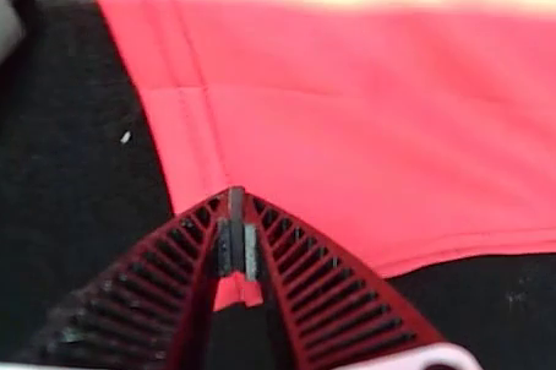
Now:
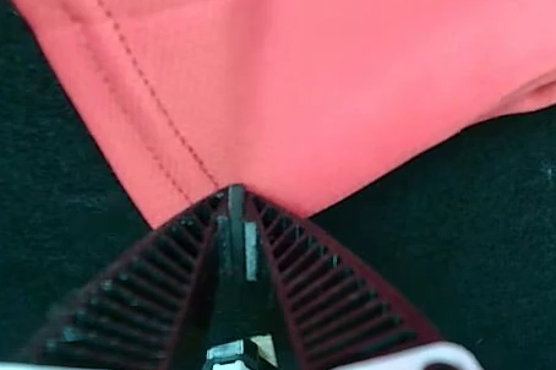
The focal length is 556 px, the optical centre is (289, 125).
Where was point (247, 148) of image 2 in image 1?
hidden
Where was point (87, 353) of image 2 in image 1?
on the gripper
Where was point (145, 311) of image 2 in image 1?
on the gripper
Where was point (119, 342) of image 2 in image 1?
on the gripper
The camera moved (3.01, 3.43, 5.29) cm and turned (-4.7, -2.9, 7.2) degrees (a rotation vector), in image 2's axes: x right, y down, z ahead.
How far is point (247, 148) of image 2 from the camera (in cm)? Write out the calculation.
Match in image 1: hidden, so can't triangulate
Depth ≈ 13.9 cm
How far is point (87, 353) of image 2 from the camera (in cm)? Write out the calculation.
Match in image 1: it moves with the camera, so can't triangulate
Depth ≈ 8.2 cm
